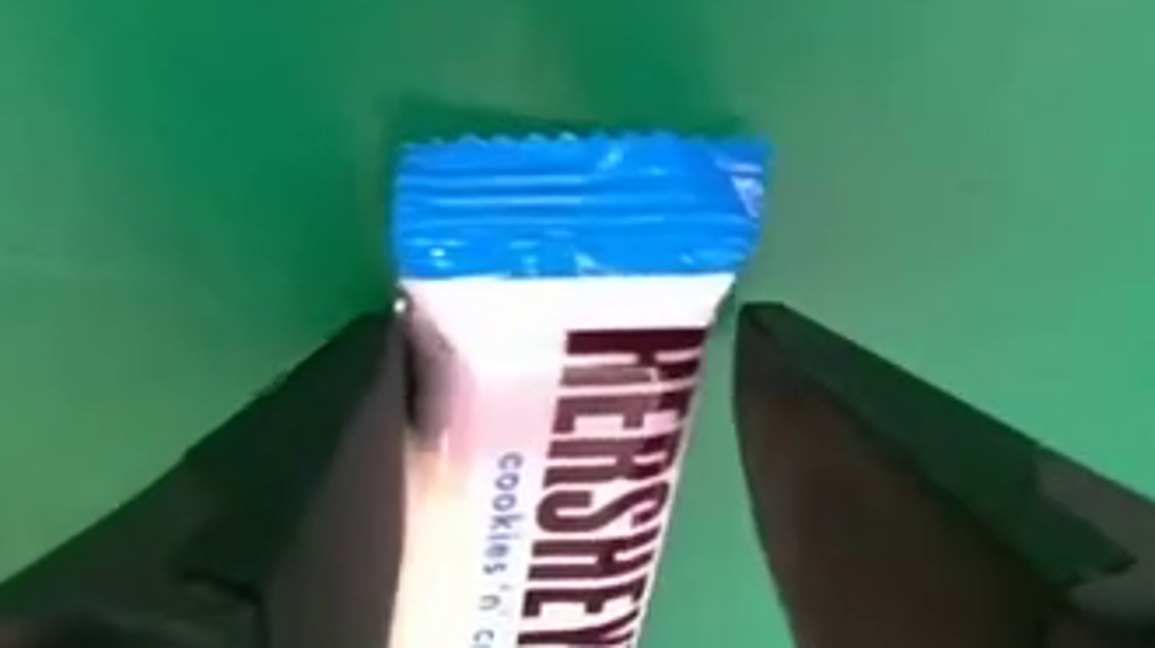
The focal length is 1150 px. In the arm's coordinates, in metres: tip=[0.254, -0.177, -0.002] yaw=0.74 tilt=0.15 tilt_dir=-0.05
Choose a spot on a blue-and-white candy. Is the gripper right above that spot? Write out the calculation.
Blue-and-white candy: at (568, 474)
Spot straight below the gripper: (561, 382)
Offset right in the image ≈ 0.000 m
Offset up in the image ≈ -0.004 m
Image right, in the arm's axes = (cos(yaw), sin(yaw)) = (cos(0.74), sin(0.74)) = (0.738, 0.674)
Image up, in the arm's axes = (-sin(yaw), cos(yaw)) = (-0.674, 0.738)
Move = offset right × image right + offset up × image up = 0.000 × (0.738, 0.674) + (-0.004) × (-0.674, 0.738) = (0.003, -0.003) m
New position = tip + move = (0.254, -0.177) + (0.003, -0.003) = (0.257, -0.180) m
Distance to move = √(0.003² + (-0.003)²) = 0.004 m
Lined up (within 0.02 m)? 0.004 < 0.02, so yes
